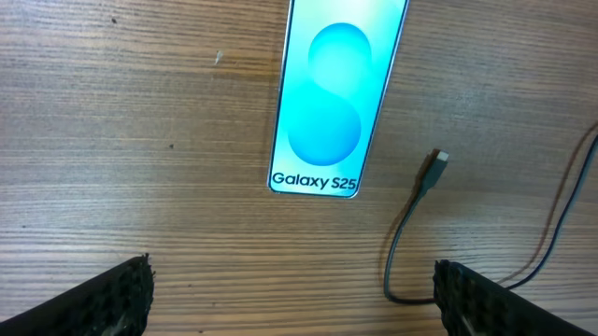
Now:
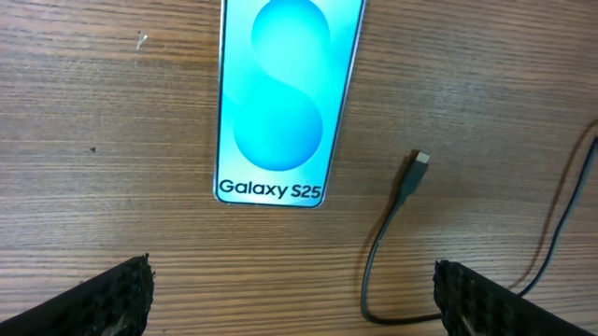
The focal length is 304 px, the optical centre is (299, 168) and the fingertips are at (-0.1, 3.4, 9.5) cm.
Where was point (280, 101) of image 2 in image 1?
[327, 108]
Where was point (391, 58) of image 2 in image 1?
[420, 72]
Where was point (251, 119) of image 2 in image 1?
[303, 122]
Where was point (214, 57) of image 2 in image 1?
[275, 71]
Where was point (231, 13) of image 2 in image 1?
[293, 37]
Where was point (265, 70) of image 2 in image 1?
[318, 83]
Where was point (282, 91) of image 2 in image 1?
[330, 99]
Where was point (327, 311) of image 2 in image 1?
[353, 290]
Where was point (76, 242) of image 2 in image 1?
[149, 224]
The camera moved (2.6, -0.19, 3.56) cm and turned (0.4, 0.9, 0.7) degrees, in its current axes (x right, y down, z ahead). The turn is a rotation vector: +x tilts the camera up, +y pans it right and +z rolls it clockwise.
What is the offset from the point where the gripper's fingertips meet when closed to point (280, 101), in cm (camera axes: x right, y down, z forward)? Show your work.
Match in image 1: (327, 108)
Lens distortion: small
Corrected for the turn = (327, 108) rotated by (-0.4, -0.9, -0.7) degrees = (321, 110)
Parallax in x = 321 - 280 = 41 px
Pixels from centre = 321 - 299 = 22 px
Depth = (focal length * move right - pixels from centre * move ahead) / parallax = (304 * 2.6 - 22 * 3.56) / 41 = (790.4 - 78.32) / 41 = 712.08 / 41 = 17.4 cm
Right of the camera = (x - centre x) * depth / focal length = (280 - 299) * 17.4 / 304 = -1.1 cm
Down from the camera = (y - centre y) * depth / focal length = (101 - 168) * 17.4 / 304 = -3.8 cm
From the fingertips = (right, down, depth) - fingertips = (-1.1, -3.8, 17.4) - (-0.1, 3.4, 9.5) = (-1.0, -7.2, 7.9) cm
Would closing now pinch that exact spot? no
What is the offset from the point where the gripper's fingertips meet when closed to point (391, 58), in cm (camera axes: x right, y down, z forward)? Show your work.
Match in image 1: (420, 72)
Lens distortion: small
Corrected for the turn = (420, 72) rotated by (-0.4, -0.9, -0.7) degrees = (413, 73)
Parallax in x = 413 - 391 = 22 px
Pixels from centre = 413 - 299 = 114 px
Depth = (focal length * move right - pixels from centre * move ahead) / parallax = (304 * 2.6 - 114 * 3.56) / 22 = (790.4 - 405.84) / 22 = 384.56 / 22 = 17.5 cm
Right of the camera = (x - centre x) * depth / focal length = (391 - 299) * 17.5 / 304 = 5.3 cm
Down from the camera = (y - centre y) * depth / focal length = (58 - 168) * 17.5 / 304 = -6.3 cm
From the fingertips = (right, down, depth) - fingertips = (5.3, -6.3, 17.5) - (-0.1, 3.4, 9.5) = (5.4, -9.7, 8.0) cm
Would closing now pinch that exact spot? no
